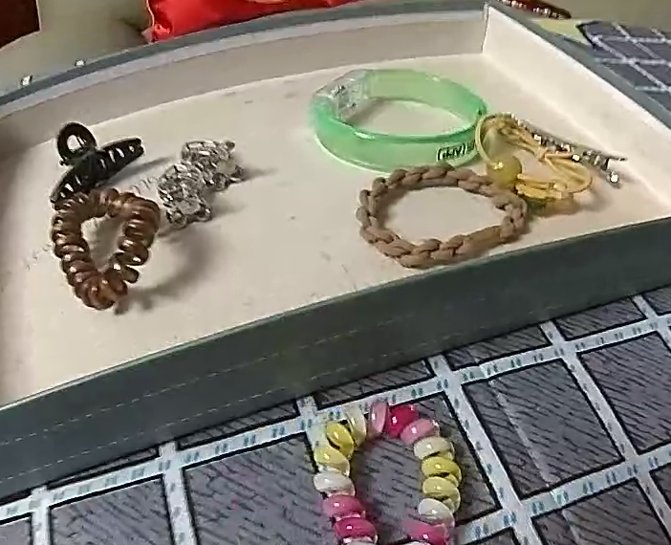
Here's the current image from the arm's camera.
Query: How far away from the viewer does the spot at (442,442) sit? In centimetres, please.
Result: about 14.2cm
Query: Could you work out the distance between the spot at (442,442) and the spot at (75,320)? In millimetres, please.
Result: about 122mm
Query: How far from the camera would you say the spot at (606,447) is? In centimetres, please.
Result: about 14.1cm
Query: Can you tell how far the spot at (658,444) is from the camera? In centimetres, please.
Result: about 14.1cm
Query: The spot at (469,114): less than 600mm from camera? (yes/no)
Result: yes
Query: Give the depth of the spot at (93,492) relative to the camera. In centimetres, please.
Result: about 13.8cm
